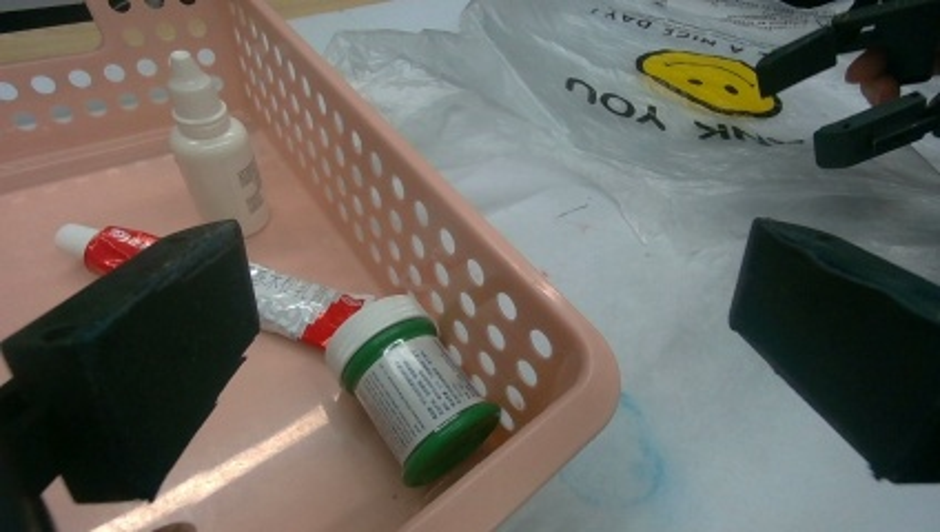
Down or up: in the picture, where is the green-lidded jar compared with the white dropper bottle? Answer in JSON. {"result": "down"}
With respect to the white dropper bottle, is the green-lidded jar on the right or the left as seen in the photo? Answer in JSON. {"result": "right"}
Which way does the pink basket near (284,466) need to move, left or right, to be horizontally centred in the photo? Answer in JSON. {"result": "right"}
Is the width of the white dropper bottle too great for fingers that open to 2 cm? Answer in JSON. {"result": true}
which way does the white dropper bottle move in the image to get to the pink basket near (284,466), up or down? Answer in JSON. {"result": "down"}
